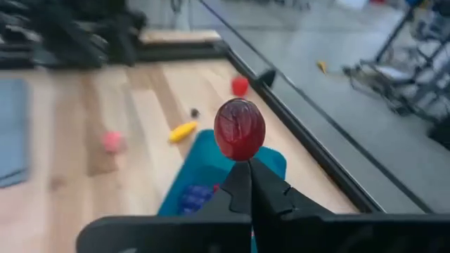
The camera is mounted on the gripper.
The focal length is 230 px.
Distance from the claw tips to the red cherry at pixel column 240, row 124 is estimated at 0.024 meters.
